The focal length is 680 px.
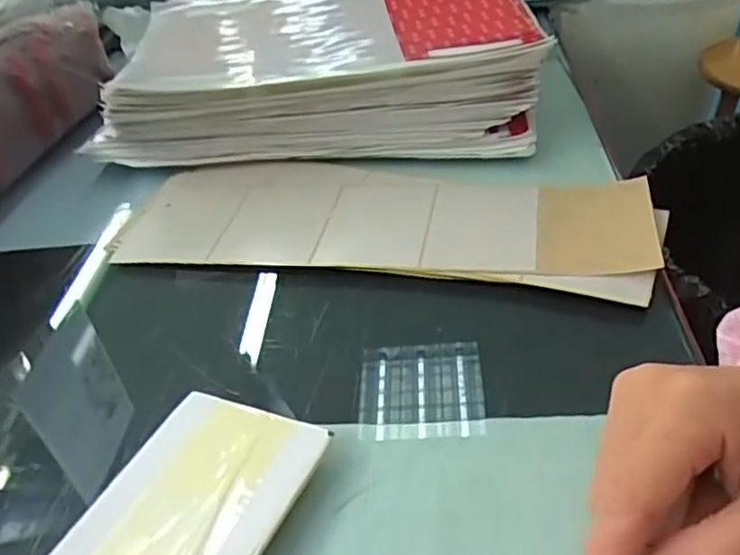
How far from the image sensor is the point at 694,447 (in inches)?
8.36

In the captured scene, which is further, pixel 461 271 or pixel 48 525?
pixel 48 525

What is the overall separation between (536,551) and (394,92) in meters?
0.321

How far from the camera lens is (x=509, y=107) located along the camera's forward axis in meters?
0.477

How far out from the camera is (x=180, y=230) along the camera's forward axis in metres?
0.467

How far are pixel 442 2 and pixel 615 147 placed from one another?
1233 mm

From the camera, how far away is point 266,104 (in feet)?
1.574

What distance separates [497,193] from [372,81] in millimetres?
116

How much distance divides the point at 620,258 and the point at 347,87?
0.715 feet

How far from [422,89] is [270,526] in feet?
1.029

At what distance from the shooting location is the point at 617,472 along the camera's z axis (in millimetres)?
224

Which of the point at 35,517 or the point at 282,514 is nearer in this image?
the point at 282,514

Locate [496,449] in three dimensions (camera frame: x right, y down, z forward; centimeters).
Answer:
(5.7, 7.7, 30.1)

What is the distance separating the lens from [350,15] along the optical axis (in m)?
0.568

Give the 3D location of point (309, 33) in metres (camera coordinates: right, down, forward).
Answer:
(-0.048, -0.194, 0.546)

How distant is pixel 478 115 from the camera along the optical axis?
0.480 meters

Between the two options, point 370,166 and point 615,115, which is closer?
point 370,166

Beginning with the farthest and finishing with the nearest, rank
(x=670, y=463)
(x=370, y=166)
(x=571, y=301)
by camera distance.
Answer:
(x=370, y=166) > (x=571, y=301) > (x=670, y=463)

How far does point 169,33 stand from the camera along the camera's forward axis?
58.4cm

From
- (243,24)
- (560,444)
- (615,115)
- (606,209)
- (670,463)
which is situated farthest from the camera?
(615,115)

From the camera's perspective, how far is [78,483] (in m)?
1.222

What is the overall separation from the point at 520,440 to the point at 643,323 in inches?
4.04

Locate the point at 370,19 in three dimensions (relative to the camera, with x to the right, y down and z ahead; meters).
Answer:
(0.001, -0.210, 0.555)
